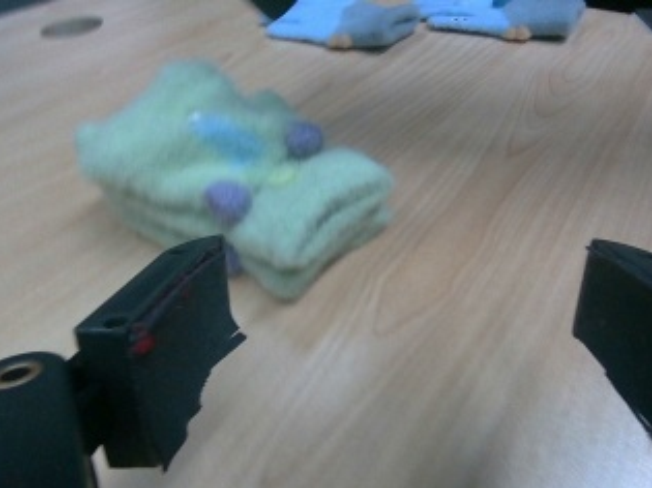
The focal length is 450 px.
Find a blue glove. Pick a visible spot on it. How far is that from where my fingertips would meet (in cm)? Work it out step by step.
Where the fingertips would meet: at (400, 278), depth: about 11.4 cm
Blue glove: at (342, 25), depth: about 33.4 cm
Ahead = object depth - fingertip depth = 33.4 - 11.4 = 22.0 cm
Right of the fingertips: about -2.4 cm
Down from the fingertips: about -17.4 cm
Straight-line distance = sqrt(ahead^2 + right^2 + down^2) = sqrt(22.0^2 + (-2.4)^2 + (-17.4)^2) = 28.2 cm
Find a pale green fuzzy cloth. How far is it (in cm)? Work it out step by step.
Location: (150, 160)
Edges: (111, 116), (365, 242)
Size in pixels = sqrt((365 - 111)^2 + (242 - 116)^2) = 284 px
True size: about 11.1 cm
Distance = focal length * true size / size in pixels = 450 * 11.1 / 284 = 17.6 cm
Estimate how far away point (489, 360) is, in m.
0.148
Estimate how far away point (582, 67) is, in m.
0.301
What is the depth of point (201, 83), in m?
0.181
